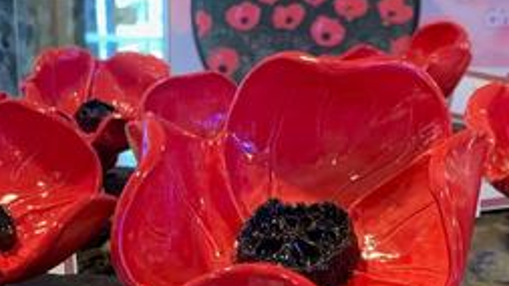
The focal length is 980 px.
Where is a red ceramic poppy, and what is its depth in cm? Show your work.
Pixel: (302, 170)
Endpoints: (113, 246), (479, 166)
Span in pixels = √((479 - 113)² + (246 - 166)²) = 375 px
True span ≈ 13.7 cm
Depth = focal length · true span / span in pixels = 980 · 13.7 / 375 = 35.8 cm
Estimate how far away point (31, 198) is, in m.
0.498
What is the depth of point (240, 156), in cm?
38.0
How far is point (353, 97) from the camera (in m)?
0.370
